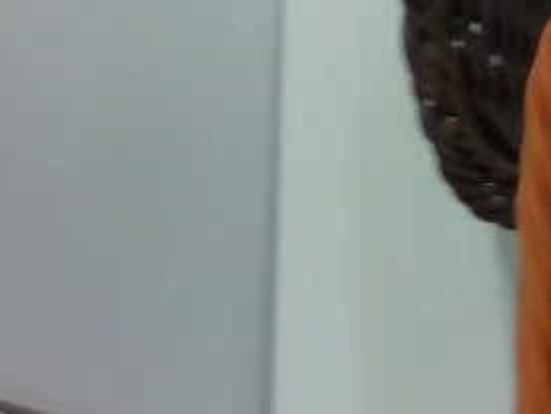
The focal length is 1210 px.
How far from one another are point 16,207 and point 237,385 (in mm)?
112

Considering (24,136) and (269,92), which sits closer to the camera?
(24,136)

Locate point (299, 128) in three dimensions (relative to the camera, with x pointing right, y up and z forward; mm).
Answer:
(10, 34, 514)

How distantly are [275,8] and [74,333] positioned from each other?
20.7 cm

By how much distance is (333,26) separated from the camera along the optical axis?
0.52 meters

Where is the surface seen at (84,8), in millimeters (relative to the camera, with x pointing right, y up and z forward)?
(-72, 75, 457)

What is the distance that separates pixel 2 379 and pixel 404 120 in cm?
18.5

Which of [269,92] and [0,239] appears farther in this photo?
[269,92]

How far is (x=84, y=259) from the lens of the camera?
0.42m

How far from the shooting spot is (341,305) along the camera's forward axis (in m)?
0.46

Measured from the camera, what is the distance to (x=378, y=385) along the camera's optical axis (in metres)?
0.43

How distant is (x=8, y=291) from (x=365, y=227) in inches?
5.56

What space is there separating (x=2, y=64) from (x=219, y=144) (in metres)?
0.10

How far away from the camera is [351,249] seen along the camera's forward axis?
0.46 m

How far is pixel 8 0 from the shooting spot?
42.9cm

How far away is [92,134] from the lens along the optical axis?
440 millimetres

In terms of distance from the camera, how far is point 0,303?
1.268 feet

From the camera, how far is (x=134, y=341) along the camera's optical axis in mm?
425

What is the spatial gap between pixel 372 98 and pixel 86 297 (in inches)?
5.81

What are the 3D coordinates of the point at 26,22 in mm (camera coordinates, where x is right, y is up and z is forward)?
(-88, 66, 433)
